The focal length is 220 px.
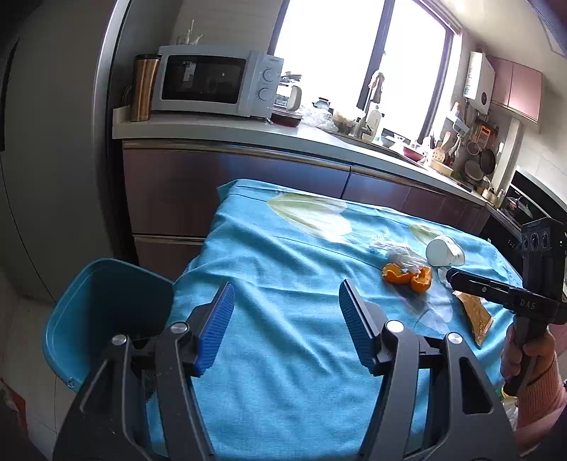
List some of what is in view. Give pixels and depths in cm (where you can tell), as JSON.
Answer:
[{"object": "brass tumbler", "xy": [144, 87], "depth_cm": 40.7}, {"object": "peel", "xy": [408, 278], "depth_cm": 27.4}, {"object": "table", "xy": [284, 248], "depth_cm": 28.0}, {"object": "kitchen counter", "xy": [319, 138], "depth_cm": 66.5}, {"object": "teal trash bin", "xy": [103, 309]}, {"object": "microwave", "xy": [209, 82], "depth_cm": 56.8}]

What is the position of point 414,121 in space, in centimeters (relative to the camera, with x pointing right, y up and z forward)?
(103.2, 86.3, 137.3)

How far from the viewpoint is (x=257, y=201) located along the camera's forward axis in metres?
0.378

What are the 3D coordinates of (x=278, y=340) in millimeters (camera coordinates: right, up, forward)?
(-7, -99, 177)

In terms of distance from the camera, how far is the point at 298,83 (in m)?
0.895

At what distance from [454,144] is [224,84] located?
5.831 ft

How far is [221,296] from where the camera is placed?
10.3 cm

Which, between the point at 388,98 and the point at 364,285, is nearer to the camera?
the point at 364,285

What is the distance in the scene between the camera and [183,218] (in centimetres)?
63.5

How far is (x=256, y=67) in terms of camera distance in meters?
0.550

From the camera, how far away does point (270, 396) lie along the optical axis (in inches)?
5.22

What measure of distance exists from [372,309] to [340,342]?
127mm

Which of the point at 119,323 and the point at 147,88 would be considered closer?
the point at 119,323

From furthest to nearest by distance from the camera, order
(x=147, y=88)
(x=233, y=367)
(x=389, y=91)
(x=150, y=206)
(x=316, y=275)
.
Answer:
(x=389, y=91), (x=150, y=206), (x=147, y=88), (x=316, y=275), (x=233, y=367)

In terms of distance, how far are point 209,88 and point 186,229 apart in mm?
476

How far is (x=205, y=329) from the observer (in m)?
0.076

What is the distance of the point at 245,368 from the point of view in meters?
0.149

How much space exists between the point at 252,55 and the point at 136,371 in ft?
2.510
